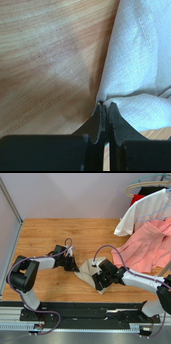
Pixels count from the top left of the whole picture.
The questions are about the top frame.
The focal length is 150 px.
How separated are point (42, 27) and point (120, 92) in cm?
9.4

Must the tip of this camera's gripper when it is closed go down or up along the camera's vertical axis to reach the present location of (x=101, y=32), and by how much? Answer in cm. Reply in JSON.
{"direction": "up", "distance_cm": 6.5}

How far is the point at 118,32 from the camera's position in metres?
0.133

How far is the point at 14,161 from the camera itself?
0.107 feet

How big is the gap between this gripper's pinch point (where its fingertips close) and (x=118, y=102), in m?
0.015

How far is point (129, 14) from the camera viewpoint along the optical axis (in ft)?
0.432

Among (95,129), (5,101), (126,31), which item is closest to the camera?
(95,129)

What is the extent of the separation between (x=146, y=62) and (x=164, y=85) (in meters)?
0.078

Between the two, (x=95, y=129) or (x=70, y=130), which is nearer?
(x=95, y=129)

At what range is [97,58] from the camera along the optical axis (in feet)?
0.452

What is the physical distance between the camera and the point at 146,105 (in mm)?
169

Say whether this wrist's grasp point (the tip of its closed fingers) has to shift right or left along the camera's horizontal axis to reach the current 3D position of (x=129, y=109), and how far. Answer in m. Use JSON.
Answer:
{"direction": "right", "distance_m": 0.025}

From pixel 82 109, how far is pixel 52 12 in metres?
0.084

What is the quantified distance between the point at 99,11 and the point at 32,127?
0.347 feet

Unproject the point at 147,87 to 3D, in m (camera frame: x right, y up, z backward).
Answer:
(0.078, -0.002, -0.184)

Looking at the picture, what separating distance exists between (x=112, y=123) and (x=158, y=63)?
134mm

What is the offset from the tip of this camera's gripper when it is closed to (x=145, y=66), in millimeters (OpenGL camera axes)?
(43, 41, -13)

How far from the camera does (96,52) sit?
13.5cm

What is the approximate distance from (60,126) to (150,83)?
11.9cm

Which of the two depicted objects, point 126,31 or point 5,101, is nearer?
point 5,101

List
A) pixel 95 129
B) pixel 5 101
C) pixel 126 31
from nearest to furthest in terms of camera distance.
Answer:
1. pixel 95 129
2. pixel 5 101
3. pixel 126 31

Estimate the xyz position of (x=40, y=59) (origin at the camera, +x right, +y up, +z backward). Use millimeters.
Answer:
(-30, 18, -112)

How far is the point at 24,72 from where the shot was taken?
4.32 inches

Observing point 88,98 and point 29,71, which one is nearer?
point 29,71

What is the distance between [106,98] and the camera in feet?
0.492

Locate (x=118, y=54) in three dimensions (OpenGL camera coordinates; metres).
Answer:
(0.031, 0.028, -0.139)

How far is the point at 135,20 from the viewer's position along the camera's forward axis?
0.136 meters
